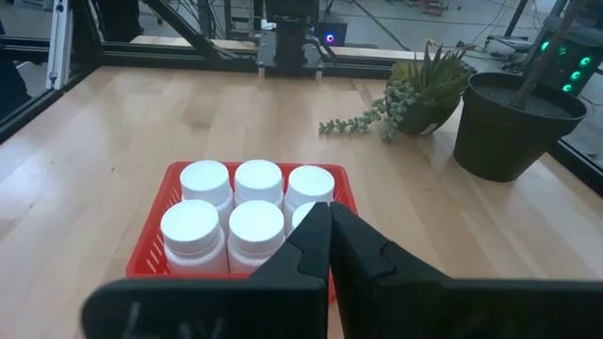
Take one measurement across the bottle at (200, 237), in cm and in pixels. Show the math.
True size ≈ 3.7 cm
Edge pixels: (164, 241), (223, 235)
Size in pixels = √((223 − 164)² + (241 − 235)²) = 59 px
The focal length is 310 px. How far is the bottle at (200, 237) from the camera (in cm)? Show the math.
Distance = focal length × true size ÷ size in pixels = 310 × 3.7 ÷ 59 = 19.4 cm
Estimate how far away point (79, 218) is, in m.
0.280
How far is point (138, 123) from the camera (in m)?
0.416
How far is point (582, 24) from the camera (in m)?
2.943
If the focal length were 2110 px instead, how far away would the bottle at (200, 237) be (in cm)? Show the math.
Distance = focal length × true size ÷ size in pixels = 2110 × 3.7 ÷ 59 = 132.3 cm
